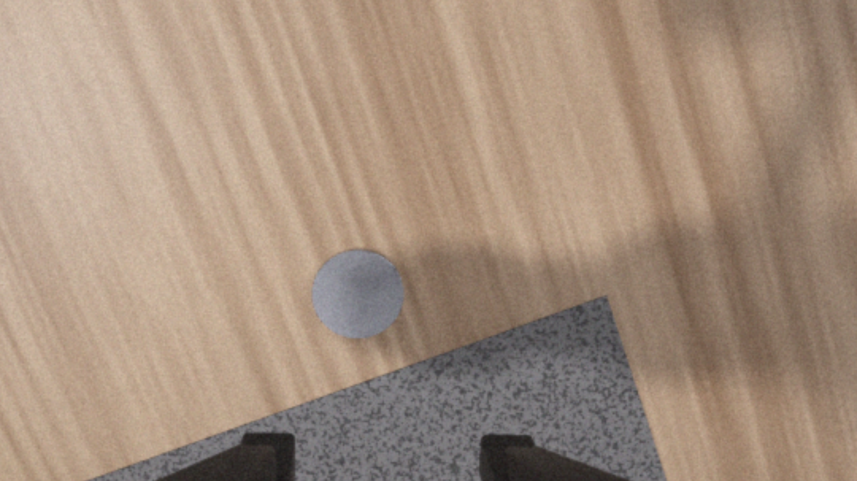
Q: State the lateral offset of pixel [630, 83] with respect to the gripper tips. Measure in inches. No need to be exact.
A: right by 3 in
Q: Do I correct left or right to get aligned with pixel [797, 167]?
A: right
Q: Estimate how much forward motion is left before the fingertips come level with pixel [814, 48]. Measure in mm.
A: about 64 mm
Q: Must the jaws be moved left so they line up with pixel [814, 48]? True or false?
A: false
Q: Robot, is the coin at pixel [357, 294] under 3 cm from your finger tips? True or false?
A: false
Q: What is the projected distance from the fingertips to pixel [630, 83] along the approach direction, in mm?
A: about 64 mm
